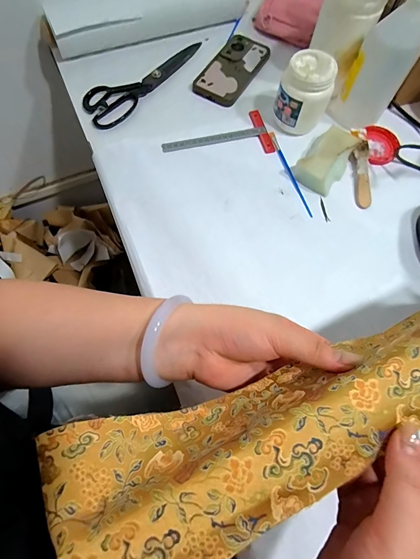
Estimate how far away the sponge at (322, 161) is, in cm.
48.2
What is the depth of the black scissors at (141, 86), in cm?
54.9
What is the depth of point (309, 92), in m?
0.448
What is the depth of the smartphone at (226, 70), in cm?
56.7
